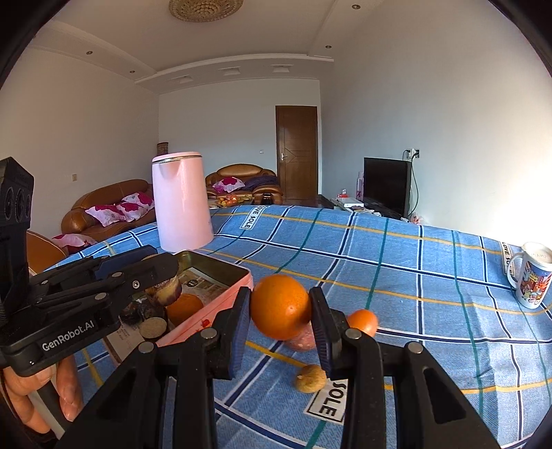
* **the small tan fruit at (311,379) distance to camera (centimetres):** 15
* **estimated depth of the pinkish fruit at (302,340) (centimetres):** 17
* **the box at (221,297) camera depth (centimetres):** 22
